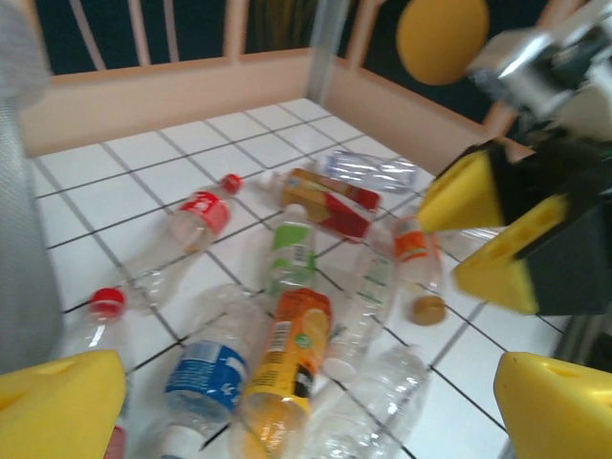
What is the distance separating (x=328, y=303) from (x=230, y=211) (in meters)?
0.24

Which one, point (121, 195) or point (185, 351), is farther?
point (121, 195)

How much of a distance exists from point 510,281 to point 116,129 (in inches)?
26.02

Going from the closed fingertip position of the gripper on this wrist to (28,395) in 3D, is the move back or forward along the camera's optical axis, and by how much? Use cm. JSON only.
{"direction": "back", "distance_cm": 2.5}

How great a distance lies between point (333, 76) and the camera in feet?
3.02

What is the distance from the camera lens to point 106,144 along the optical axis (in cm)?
62.4

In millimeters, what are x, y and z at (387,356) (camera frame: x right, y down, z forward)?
(95, 142, 429)

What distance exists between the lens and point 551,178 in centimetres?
22.2

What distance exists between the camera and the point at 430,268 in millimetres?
482

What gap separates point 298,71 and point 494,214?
29.45 inches

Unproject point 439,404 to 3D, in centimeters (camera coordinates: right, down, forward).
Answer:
(14.4, 18.3, 39.9)

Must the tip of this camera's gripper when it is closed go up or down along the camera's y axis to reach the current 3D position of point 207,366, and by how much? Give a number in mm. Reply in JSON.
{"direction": "down", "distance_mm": 78}

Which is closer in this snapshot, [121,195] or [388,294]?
[388,294]

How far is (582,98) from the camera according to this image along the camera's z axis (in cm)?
18.4

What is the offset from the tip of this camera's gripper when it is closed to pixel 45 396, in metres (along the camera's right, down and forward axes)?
(-0.048, -0.004, -0.026)

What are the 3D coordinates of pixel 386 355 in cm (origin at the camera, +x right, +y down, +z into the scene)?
(9.4, 14.1, 43.1)

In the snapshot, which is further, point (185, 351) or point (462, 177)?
point (185, 351)

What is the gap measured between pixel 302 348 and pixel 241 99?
0.62 metres

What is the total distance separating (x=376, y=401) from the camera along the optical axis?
0.39 m

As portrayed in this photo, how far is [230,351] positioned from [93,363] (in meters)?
0.26

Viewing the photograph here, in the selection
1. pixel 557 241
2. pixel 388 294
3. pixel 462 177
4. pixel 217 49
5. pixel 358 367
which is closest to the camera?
pixel 557 241

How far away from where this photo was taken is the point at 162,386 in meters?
0.36

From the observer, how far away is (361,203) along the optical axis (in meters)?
0.53

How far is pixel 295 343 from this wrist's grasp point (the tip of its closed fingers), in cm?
26.6

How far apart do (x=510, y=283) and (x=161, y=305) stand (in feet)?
1.17

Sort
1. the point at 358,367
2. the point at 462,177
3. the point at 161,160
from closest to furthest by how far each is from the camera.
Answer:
the point at 462,177, the point at 358,367, the point at 161,160

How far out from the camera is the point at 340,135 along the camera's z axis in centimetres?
82.2
